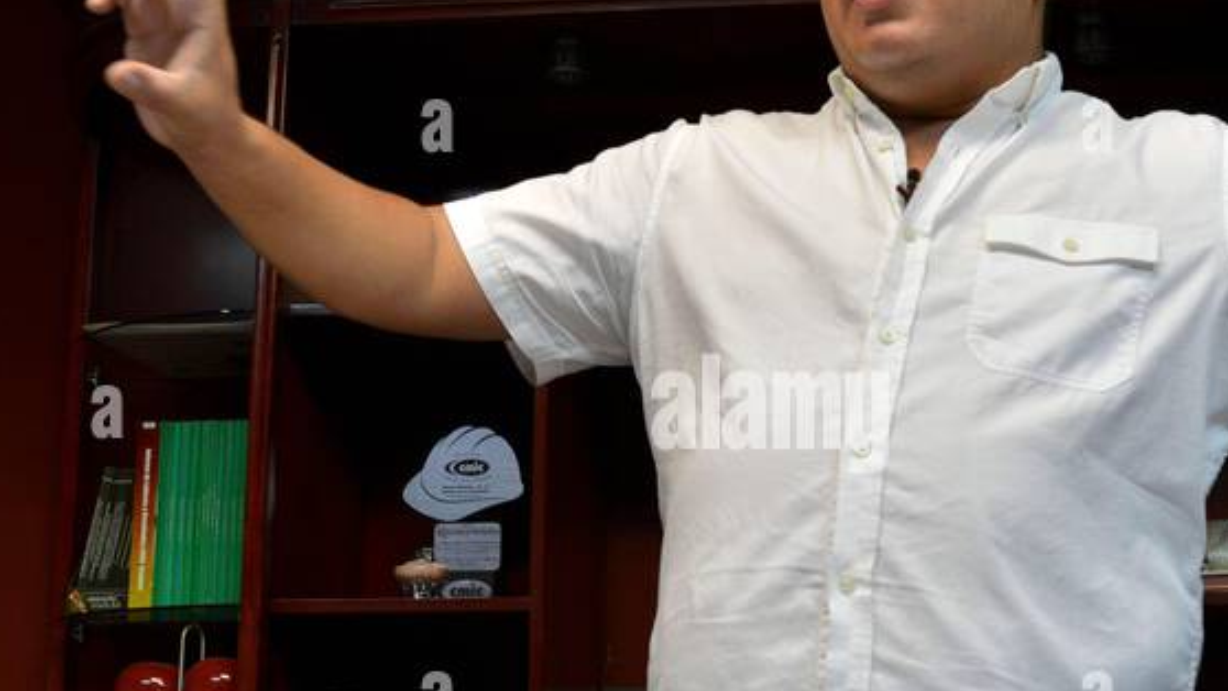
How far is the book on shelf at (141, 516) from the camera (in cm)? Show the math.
Edges: (149, 422), (139, 610)
True size ≈ 33.0 cm
Size in pixels = sqrt((149 - 139)^2 + (610 - 422)^2) = 188 px
Focal length ≈ 1880 px
Depth = focal length * true size / size in pixels = 1880 * 33.0 / 188 = 330.0 cm
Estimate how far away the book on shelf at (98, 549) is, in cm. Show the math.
Edges: (105, 467), (97, 614)
True size ≈ 26.1 cm
Size in pixels = sqrt((105 - 97)^2 + (614 - 467)^2) = 147 px
Depth = focal length * true size / size in pixels = 1880 * 26.1 / 147 = 333.8 cm
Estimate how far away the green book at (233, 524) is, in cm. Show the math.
Edges: (238, 420), (229, 604)
True size ≈ 32.1 cm
Size in pixels = sqrt((238 - 229)^2 + (604 - 420)^2) = 184 px
Depth = focal length * true size / size in pixels = 1880 * 32.1 / 184 = 328.0 cm
